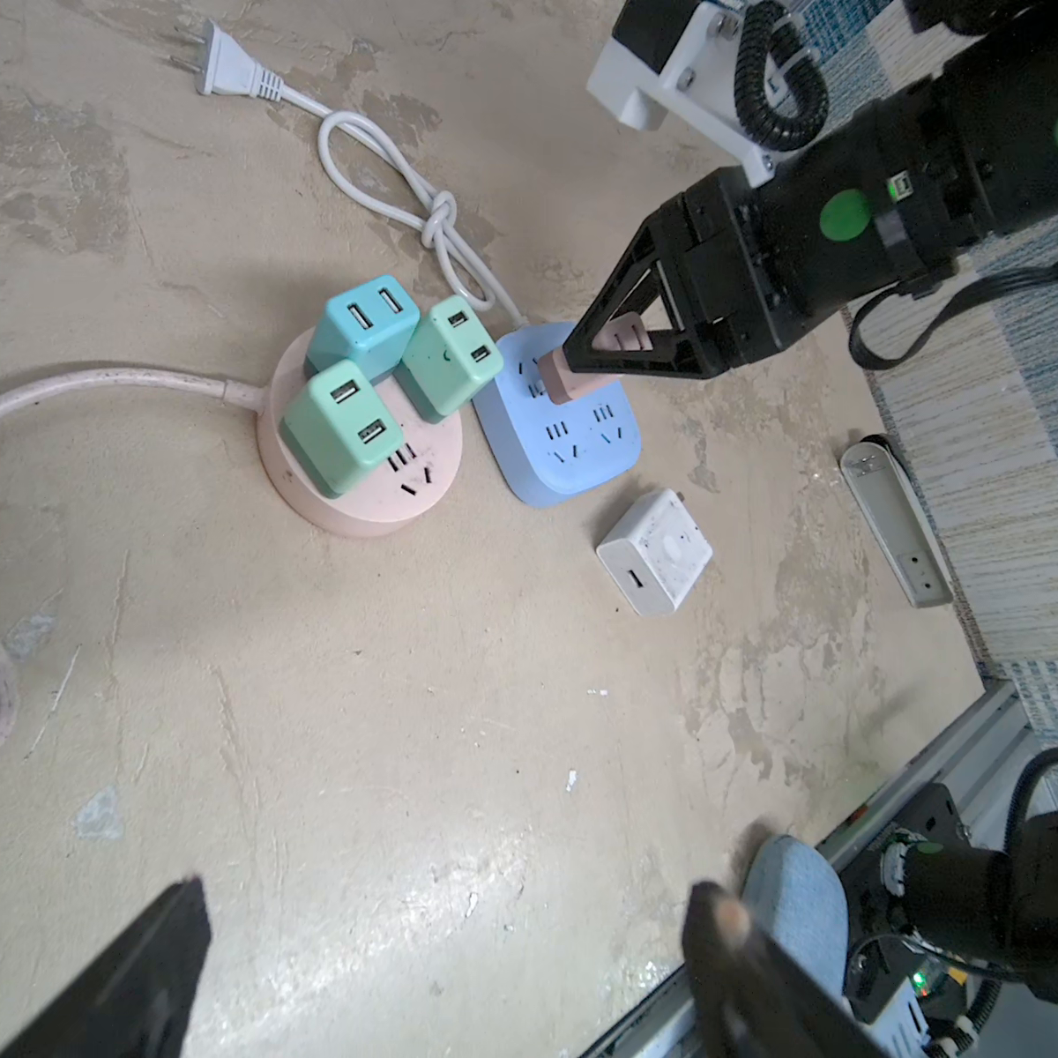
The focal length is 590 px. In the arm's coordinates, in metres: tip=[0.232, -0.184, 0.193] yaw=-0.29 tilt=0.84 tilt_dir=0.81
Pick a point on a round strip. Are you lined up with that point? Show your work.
Round strip: pixel (358, 513)
Going straight down, the gripper lands at: (239, 747)
Error right in the image ≈ 0.040 m
Error up in the image ≈ 0.096 m
Image right, in the arm's axes = (cos(yaw), sin(yaw)) = (cos(-0.29), sin(-0.29)) = (0.958, -0.286)
Image up, in the arm's axes = (-sin(yaw), cos(yaw)) = (0.286, 0.958)
Move = error right · image right + error up · image up = 0.040 · (0.958, -0.286) + 0.096 · (0.286, 0.958) = (0.066, 0.081) m
Goal = tip + move = (0.232, -0.184) + (0.066, 0.081) = (0.298, -0.103) m
Length of the move = √(0.066² + 0.081²) = 0.104 m
Lined up (within 0.02 m)? 0.104 ≥ 0.02, so no
